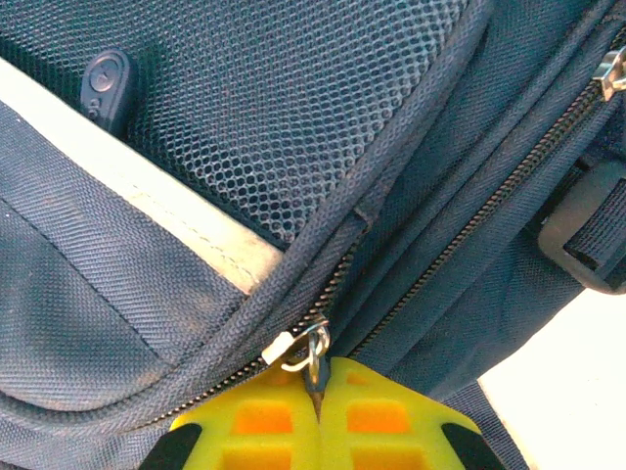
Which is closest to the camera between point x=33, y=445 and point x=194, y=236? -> Point x=194, y=236.
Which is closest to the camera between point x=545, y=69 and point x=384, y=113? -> Point x=384, y=113.
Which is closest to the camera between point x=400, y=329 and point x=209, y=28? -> Point x=209, y=28.
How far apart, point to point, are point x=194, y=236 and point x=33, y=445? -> Approx. 87 millimetres.
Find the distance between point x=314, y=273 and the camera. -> Approx. 71 millimetres.
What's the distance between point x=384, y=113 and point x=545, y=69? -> Approx. 56 millimetres.
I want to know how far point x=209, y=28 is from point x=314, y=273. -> Approx. 63 millimetres.
